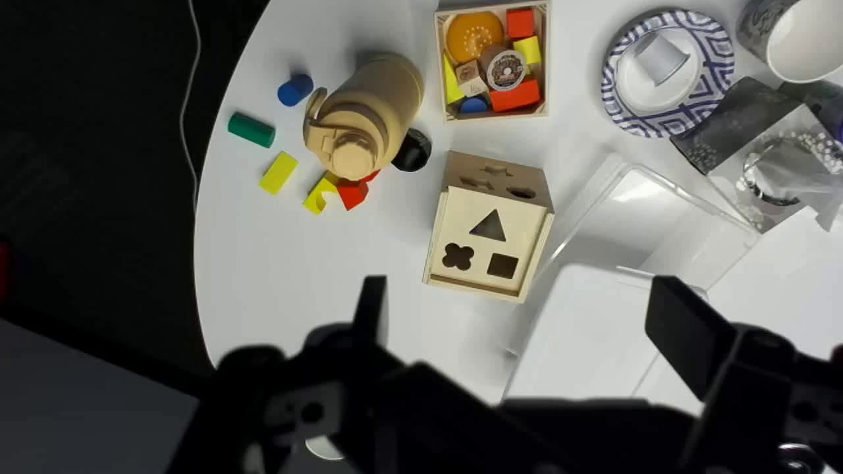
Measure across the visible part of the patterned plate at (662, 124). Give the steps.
Real size: about 14.8 cm
Edges: (617, 42), (716, 105)
Size in pixels = sqrt((716 - 617)^2 + (105 - 42)^2) = 117 px
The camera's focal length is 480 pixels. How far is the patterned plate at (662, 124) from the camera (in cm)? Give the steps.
Distance from the camera = focal length * real size / size in pixels = 480 * 14.8 / 117 = 60.7 cm
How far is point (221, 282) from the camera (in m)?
0.872
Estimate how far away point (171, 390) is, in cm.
206.2
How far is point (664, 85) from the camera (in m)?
0.619
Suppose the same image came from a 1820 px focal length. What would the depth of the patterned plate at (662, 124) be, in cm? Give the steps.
Distance from the camera = focal length * real size / size in pixels = 1820 * 14.8 / 117 = 230.2 cm
